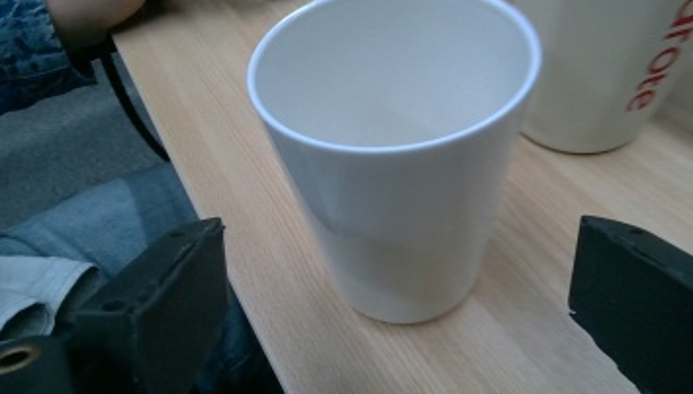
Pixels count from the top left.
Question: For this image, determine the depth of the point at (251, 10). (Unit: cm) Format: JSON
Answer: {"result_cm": 33.9}

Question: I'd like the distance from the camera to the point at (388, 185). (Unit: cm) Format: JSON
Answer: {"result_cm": 10.0}

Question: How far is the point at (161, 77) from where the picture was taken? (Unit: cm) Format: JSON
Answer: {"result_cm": 29.7}

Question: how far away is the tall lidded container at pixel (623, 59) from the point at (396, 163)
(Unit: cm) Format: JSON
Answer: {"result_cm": 12.6}

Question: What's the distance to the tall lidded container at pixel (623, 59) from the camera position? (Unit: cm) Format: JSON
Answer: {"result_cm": 16.1}

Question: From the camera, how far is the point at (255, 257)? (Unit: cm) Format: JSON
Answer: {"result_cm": 19.5}

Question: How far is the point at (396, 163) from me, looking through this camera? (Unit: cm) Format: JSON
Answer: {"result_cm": 9.4}

